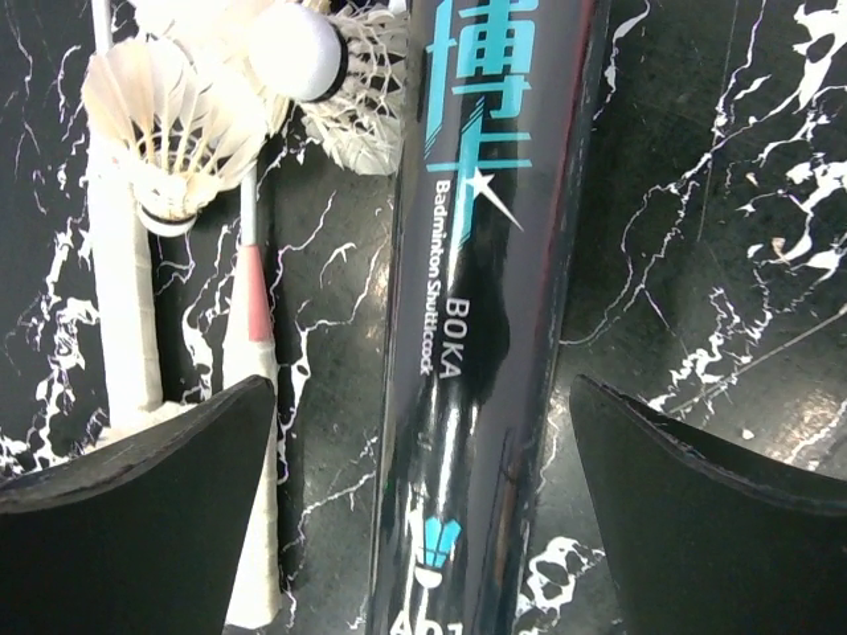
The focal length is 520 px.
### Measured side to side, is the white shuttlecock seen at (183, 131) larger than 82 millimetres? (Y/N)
N

